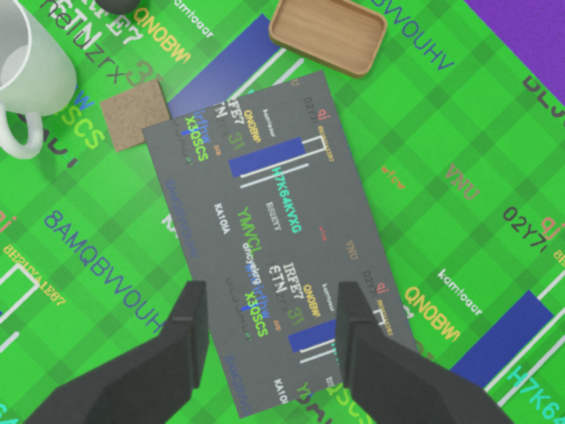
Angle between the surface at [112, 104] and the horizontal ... 13°
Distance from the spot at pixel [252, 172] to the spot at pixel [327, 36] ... 14 centimetres
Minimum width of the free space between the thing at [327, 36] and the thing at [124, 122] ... 10 centimetres
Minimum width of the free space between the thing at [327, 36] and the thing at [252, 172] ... 2 centimetres
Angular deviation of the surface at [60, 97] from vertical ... 7°
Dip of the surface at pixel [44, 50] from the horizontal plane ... 87°
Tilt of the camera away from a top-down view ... 2°
